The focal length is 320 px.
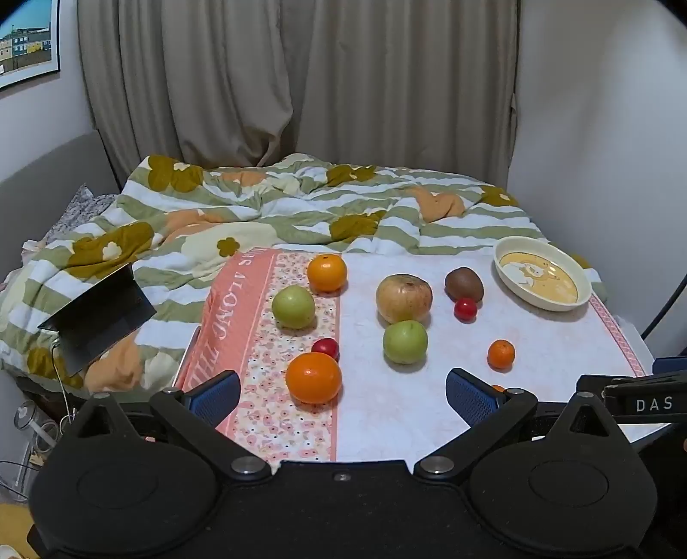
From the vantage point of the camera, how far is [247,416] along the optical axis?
0.319 metres

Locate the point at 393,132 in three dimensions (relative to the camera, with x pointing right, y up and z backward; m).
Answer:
(0.248, 0.827, -1.424)

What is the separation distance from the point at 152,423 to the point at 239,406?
0.260m

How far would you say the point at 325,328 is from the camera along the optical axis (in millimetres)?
420

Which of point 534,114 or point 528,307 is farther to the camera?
point 534,114

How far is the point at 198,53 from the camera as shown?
1.001 meters

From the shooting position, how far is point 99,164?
1179 millimetres

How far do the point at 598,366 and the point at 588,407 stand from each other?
0.416 m

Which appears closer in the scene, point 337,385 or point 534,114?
point 337,385

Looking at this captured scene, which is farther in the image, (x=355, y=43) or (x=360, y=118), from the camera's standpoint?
(x=360, y=118)

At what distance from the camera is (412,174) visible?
135.3 centimetres

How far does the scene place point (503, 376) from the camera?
357mm

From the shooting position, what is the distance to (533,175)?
119.0 centimetres

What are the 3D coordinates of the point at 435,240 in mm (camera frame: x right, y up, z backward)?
(289, 187, -962)

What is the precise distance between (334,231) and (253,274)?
489mm

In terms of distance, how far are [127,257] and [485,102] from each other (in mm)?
1698

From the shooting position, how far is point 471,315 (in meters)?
0.420

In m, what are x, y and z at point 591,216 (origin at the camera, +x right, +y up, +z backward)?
(0.888, 0.301, -0.865)

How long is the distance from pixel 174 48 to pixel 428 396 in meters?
1.627

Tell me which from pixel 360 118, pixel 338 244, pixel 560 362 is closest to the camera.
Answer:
pixel 560 362

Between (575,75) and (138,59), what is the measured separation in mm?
1889

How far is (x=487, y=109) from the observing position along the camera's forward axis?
51.03 inches

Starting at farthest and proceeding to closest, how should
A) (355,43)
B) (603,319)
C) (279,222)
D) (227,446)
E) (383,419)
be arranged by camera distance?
(355,43) > (279,222) > (603,319) > (383,419) > (227,446)
